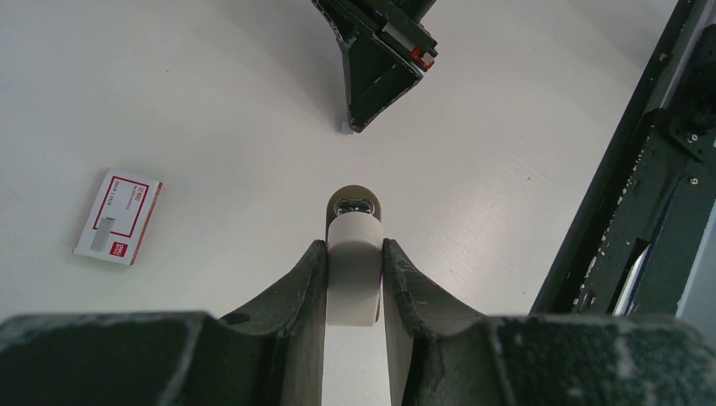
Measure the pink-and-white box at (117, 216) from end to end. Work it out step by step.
Real size ≈ 6.8 cm
Edge pixels: (102, 259), (133, 174)
Size in the image = √((133 − 102)² + (259 − 174)²) = 90 px
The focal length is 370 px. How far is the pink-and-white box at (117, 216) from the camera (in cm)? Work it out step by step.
Distance = focal length × real size ÷ size in the image = 370 × 6.8 ÷ 90 = 28.0 cm
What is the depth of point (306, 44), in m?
0.349
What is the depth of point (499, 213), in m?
0.373
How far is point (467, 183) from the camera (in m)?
0.369
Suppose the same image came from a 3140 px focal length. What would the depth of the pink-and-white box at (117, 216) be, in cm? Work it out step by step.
Distance = focal length × real size ÷ size in the image = 3140 × 6.8 ÷ 90 = 237.2 cm
